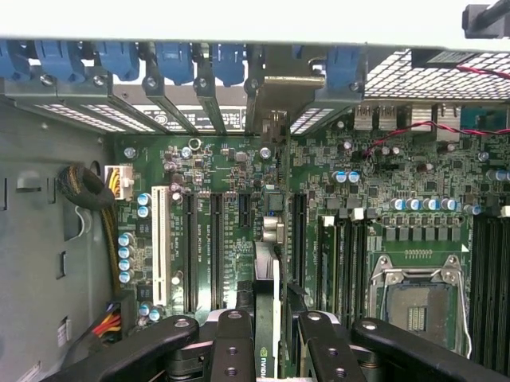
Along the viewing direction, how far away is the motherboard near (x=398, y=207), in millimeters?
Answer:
Somewhere near 239 millimeters.
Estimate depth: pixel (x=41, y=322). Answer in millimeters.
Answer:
It's 158 millimeters away.
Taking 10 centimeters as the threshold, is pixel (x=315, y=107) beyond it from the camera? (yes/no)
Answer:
yes
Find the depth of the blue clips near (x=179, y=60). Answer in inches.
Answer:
It's about 4.3 inches away.
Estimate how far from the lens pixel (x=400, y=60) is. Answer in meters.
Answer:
About 0.135 meters from the camera.
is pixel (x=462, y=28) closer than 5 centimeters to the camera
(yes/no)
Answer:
no
